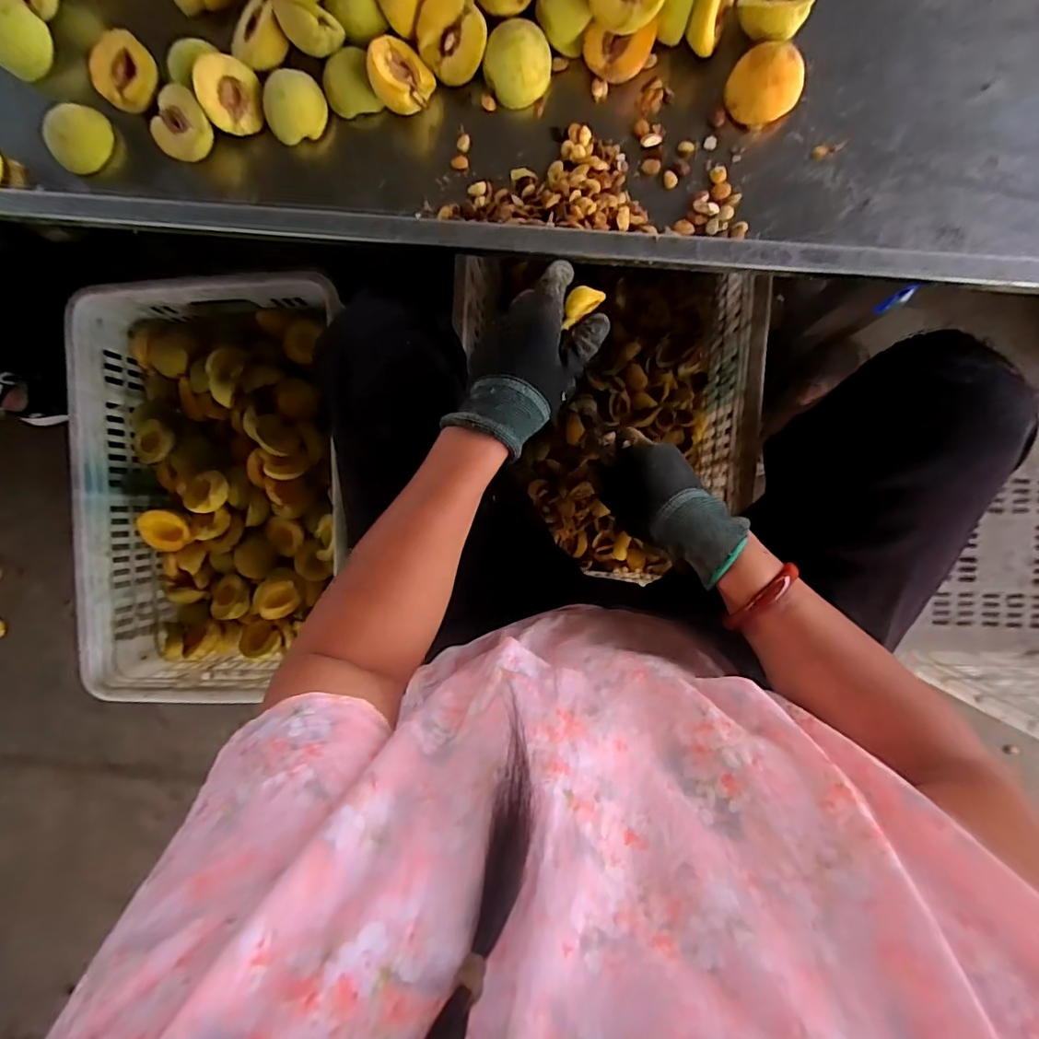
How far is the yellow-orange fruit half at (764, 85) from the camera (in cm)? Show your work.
Endpoints: (764, 42), (764, 127)
Real size ≈ 7.3 cm
Size in pixels = 127 - 42 = 85 px
Focal length ≈ 540 px
Depth = focal length · real size / size in pixels = 540 · 7.3 / 85 = 46.4 cm
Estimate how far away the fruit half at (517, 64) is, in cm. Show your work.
Endpoints: (517, 17), (517, 110)
Real size ≈ 8.2 cm
Size in pixels = 110 - 17 = 93 px
Depth = focal length · real size / size in pixels = 540 · 8.2 / 93 = 47.6 cm
